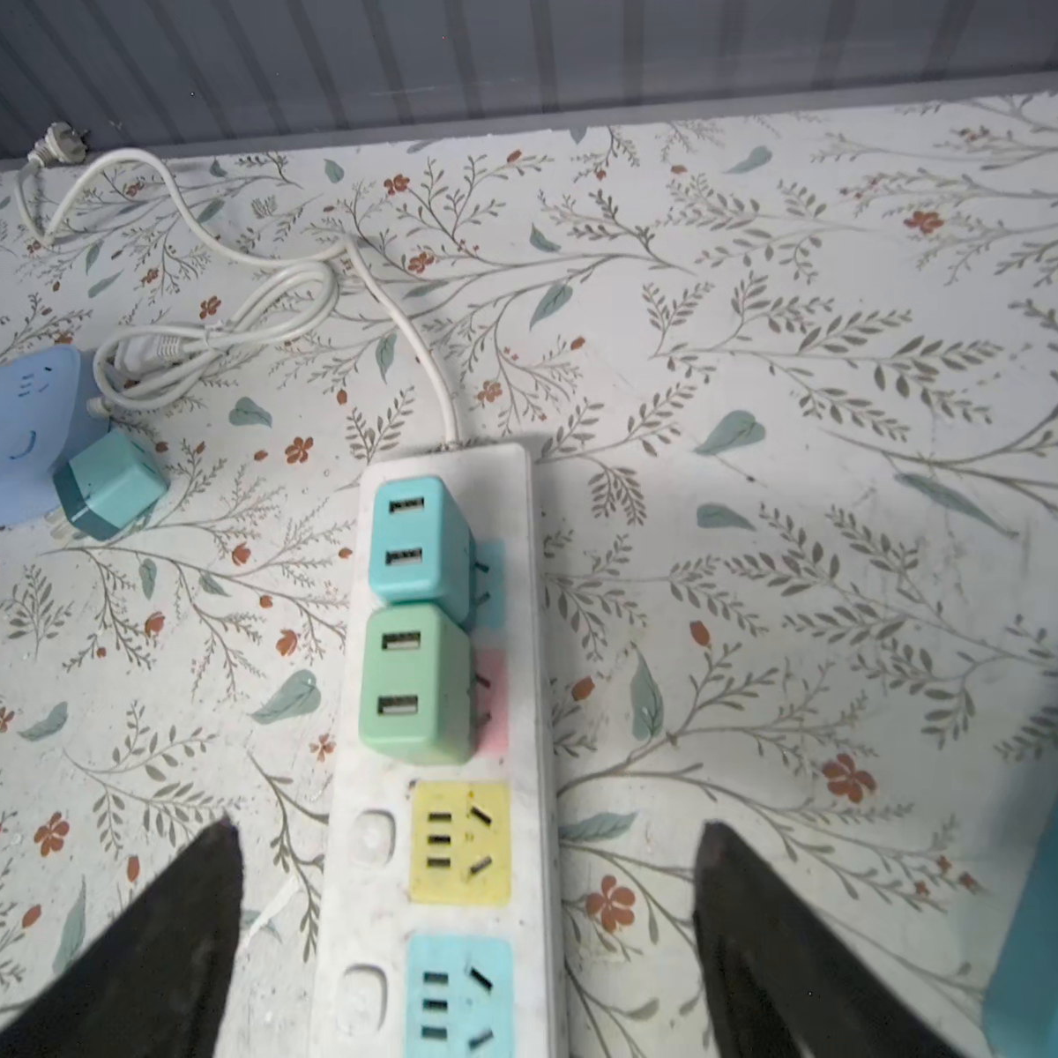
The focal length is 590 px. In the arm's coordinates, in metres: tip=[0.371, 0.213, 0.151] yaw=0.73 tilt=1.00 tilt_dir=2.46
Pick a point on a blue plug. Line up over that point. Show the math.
Blue plug: pixel (418, 540)
Going straight down, the gripper lands at: (545, 861)
Offset right in the picture ≈ -0.030 m
Offset up in the picture ≈ 0.086 m
Picture right, in the arm's axes = (cos(yaw), sin(yaw)) = (cos(0.73), sin(0.73)) = (0.745, 0.667)
Picture up, in the arm's axes = (-sin(yaw), cos(yaw)) = (-0.667, 0.745)
Move = offset right · picture right + offset up · picture up = -0.030 · (0.745, 0.667) + 0.086 · (-0.667, 0.745) = (-0.080, 0.044) m
Target = tip + move = (0.371, 0.213) + (-0.080, 0.044) = (0.291, 0.257) m
Distance to move = √((-0.080)² + 0.044²) = 0.091 m
Lined up already (within 0.02 m)? 0.091 ≥ 0.02, so no
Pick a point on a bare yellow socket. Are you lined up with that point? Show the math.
Bare yellow socket: pixel (458, 843)
Going straight down, the gripper lands at: (545, 861)
Offset right in the picture ≈ -0.029 m
Offset up in the picture ≈ 0.005 m
Picture right, in the arm's axes = (cos(yaw), sin(yaw)) = (cos(0.73), sin(0.73)) = (0.745, 0.667)
Picture up, in the arm's axes = (-sin(yaw), cos(yaw)) = (-0.667, 0.745)
Move = offset right · picture right + offset up · picture up = -0.029 · (0.745, 0.667) + 0.005 · (-0.667, 0.745) = (-0.025, -0.016) m
Target = tip + move = (0.371, 0.213) + (-0.025, -0.016) = (0.346, 0.197) m
Distance to move = √((-0.025)² + (-0.016)²) = 0.030 m
Lined up (within 0.02 m)? 0.030 ≥ 0.02, so no
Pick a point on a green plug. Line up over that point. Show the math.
Green plug: pixel (413, 681)
Going straight down, the gripper lands at: (545, 861)
Offset right in the picture ≈ -0.031 m
Offset up in the picture ≈ 0.044 m
Picture right, in the arm's axes = (cos(yaw), sin(yaw)) = (cos(0.73), sin(0.73)) = (0.745, 0.667)
Picture up, in the arm's axes = (-sin(yaw), cos(yaw)) = (-0.667, 0.745)
Move = offset right · picture right + offset up · picture up = -0.031 · (0.745, 0.667) + 0.044 · (-0.667, 0.745) = (-0.052, 0.012) m
Target = tip + move = (0.371, 0.213) + (-0.052, 0.012) = (0.319, 0.225) m
Distance to move = √((-0.052)² + 0.012²) = 0.053 m
Lined up already (within 0.02 m)? 0.053 ≥ 0.02, so no
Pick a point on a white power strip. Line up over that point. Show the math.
White power strip: pixel (524, 567)
Going straight down, the gripper lands at: (545, 861)
Offset right in the picture ≈ -0.002 m
Offset up in the picture ≈ 0.094 m
Picture right, in the arm's axes = (cos(yaw), sin(yaw)) = (cos(0.73), sin(0.73)) = (0.745, 0.667)
Picture up, in the arm's axes = (-sin(yaw), cos(yaw)) = (-0.667, 0.745)
Move = offset right · picture right + offset up · picture up = -0.002 · (0.745, 0.667) + 0.094 · (-0.667, 0.745) = (-0.064, 0.069) m
Target = tip + move = (0.371, 0.213) + (-0.064, 0.069) = (0.307, 0.282) m
Distance to move = √((-0.064)² + 0.069²) = 0.094 m
Lined up already (within 0.02 m)? 0.094 ≥ 0.02, so no
